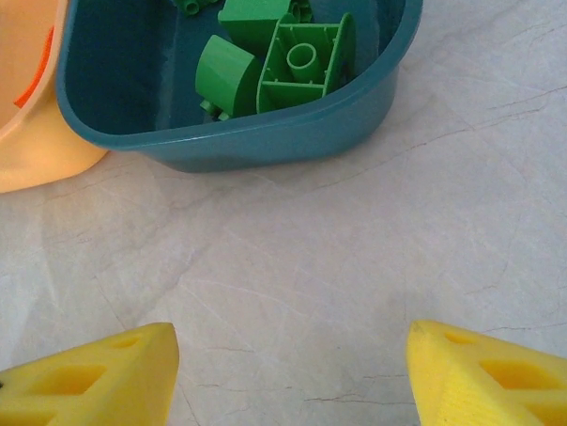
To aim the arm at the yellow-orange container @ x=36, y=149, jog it one hundred thirty-three millimetres to the left and twelve millimetres up.
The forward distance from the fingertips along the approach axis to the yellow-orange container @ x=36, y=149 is one hundred sixteen millimetres.
